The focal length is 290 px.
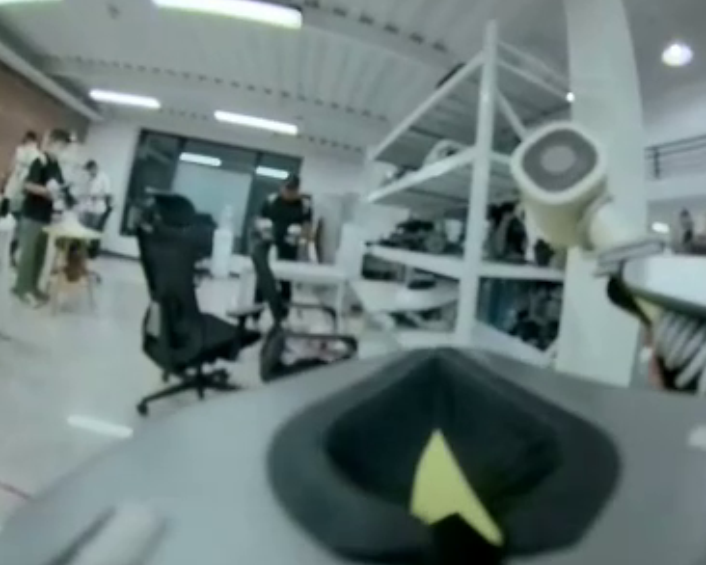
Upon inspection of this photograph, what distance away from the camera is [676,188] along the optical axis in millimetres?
3341

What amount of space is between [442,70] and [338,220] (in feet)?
12.259

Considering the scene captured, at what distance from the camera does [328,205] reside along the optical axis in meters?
5.476

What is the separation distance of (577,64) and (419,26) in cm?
162.1

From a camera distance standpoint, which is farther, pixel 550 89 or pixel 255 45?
pixel 255 45

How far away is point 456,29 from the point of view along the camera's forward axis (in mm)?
1660

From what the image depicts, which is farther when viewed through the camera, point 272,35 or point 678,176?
point 678,176

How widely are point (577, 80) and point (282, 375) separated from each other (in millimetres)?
1832

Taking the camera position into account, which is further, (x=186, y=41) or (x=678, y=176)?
(x=678, y=176)

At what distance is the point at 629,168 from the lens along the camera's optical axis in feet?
2.263

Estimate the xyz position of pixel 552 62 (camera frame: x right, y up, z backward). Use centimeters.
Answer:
(170.6, 191.3, -165.5)

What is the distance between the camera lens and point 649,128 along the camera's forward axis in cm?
361.0

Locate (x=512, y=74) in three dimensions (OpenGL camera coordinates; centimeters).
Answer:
(62.9, 85.0, -86.1)

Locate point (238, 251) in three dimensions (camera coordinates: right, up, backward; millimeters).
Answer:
(-1995, 475, -5123)

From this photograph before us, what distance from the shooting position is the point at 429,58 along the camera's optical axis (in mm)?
1983

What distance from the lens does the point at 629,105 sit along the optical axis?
647 mm

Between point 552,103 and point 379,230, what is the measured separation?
445.7 centimetres

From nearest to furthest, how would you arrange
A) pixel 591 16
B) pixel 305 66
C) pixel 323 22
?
pixel 591 16, pixel 323 22, pixel 305 66

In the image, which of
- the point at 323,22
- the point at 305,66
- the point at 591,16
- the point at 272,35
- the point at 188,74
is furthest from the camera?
the point at 188,74

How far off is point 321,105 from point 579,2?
12.041 feet

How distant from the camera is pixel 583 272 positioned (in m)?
0.865

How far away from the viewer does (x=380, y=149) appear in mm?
2220

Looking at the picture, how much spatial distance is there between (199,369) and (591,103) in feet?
7.602
